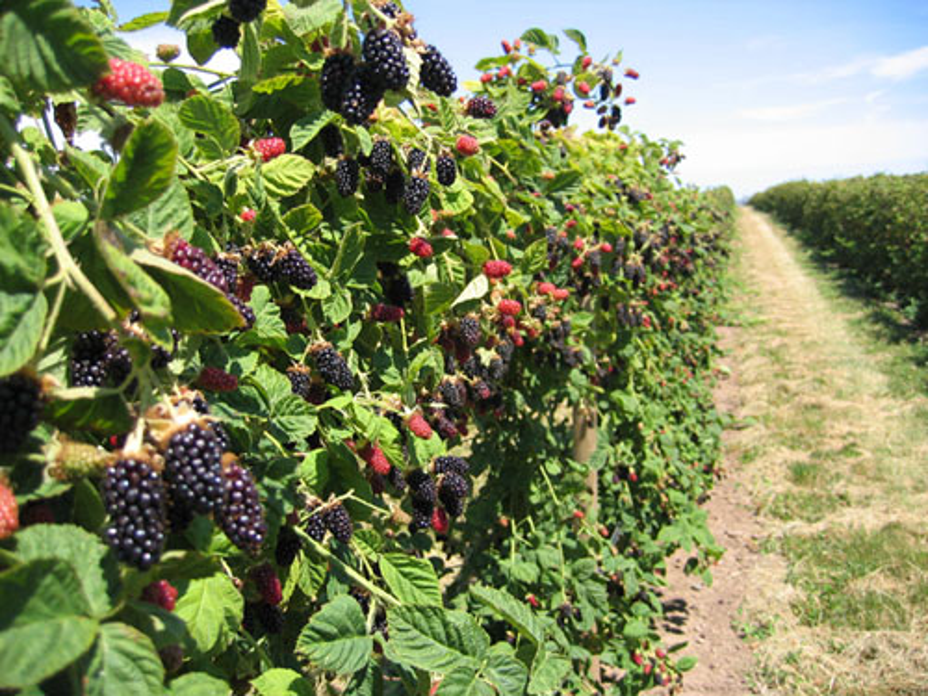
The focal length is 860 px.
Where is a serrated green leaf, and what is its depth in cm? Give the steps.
Pixel: (78, 559)
Endpoints: (28, 528), (116, 591)
Size in the image = sqrt((116 - 28)^2 + (591 - 528)^2) = 108 px
Real size: about 3.4 cm
Depth = focal length * real size / size in the image = 860 * 3.4 / 108 = 27.1 cm
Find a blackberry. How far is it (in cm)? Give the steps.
Pixel: (134, 513)
Endpoints: (128, 459), (141, 568)
Size in the image = sqrt((141 - 128)^2 + (568 - 459)^2) = 110 px
Real size: about 3.3 cm
Depth = focal length * real size / size in the image = 860 * 3.3 / 110 = 25.8 cm
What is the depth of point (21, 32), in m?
0.263
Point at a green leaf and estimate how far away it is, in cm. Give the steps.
Pixel: (190, 297)
Endpoints: (134, 251), (229, 331)
Size in the image = sqrt((229 - 134)^2 + (331 - 251)^2) = 124 px
Real size: about 4.3 cm
Depth = focal length * real size / size in the image = 860 * 4.3 / 124 = 29.8 cm
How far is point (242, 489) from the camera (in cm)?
29.7
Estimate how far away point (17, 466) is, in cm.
28.2
